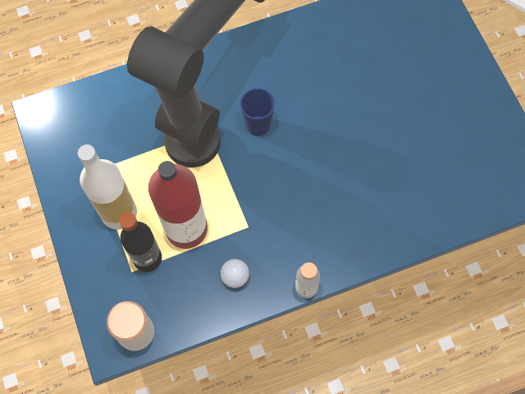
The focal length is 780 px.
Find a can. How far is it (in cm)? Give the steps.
Pixel: (130, 326)
Edges: (116, 340), (144, 312)
Apparent span = sqrt((144 - 116)**2 + (340 - 312)**2) = 40 px
Physical span ~ 7.0 cm
Distance = focal length * physical span / apparent span = 780 * 7.0 / 40 = 136.5 cm
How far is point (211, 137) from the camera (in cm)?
162.3
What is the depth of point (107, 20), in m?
2.644
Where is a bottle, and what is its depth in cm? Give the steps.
Pixel: (178, 204)
Edges: (156, 211), (200, 197)
Apparent span = sqrt((200 - 156)**2 + (211 - 197)**2) = 46 px
Physical span ~ 8.3 cm
Distance = focal length * physical span / apparent span = 780 * 8.3 / 46 = 140.7 cm
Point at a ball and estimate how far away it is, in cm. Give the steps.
Pixel: (235, 273)
Edges: (224, 263), (243, 282)
Apparent span = sqrt((243 - 224)**2 + (282 - 263)**2) = 27 px
Physical span ~ 5.3 cm
Distance = focal length * physical span / apparent span = 780 * 5.3 / 27 = 153.1 cm
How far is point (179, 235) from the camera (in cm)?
153.0
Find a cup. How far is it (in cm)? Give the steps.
Pixel: (257, 108)
Edges: (242, 112), (272, 112)
Apparent span = 272 - 242 = 30 px
Physical span ~ 6.5 cm
Distance = focal length * physical span / apparent span = 780 * 6.5 / 30 = 169.0 cm
